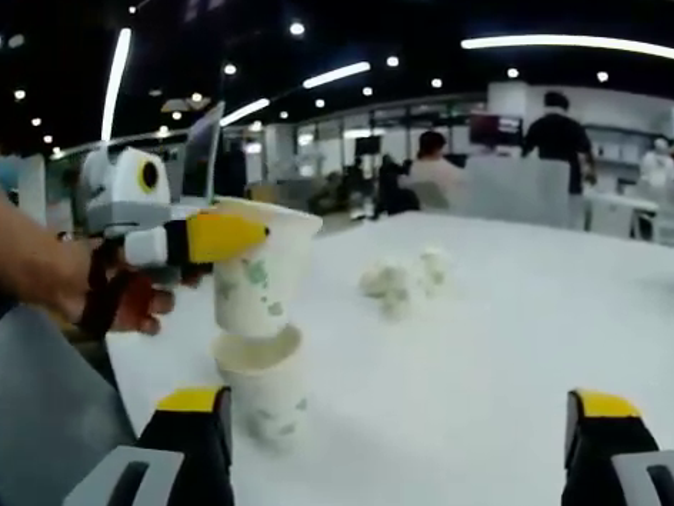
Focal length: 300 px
Question: Identify the one closer to the camera: point (287, 107) or point (289, 276). Reply in plain English.
Answer: point (289, 276)

Question: Work out how far point (393, 339) is from the camera's viewpoint. Reply in plain English.
Answer: Maybe 369 mm.

Question: For this image, determine the depth of point (503, 326). Reply in plain English.
Answer: It's about 357 mm away.

